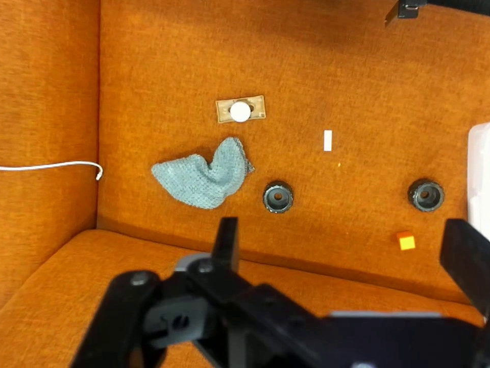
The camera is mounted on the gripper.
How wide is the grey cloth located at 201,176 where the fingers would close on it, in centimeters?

Roughly 10.6 centimeters.

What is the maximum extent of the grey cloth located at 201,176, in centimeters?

Roughly 16.4 centimeters.

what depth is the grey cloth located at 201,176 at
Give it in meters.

Roughly 0.687 meters.

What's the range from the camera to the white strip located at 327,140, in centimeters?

Roughly 71.8 centimeters.

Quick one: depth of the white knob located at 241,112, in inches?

Roughly 27.8 inches.

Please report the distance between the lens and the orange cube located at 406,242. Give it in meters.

Roughly 0.724 meters.

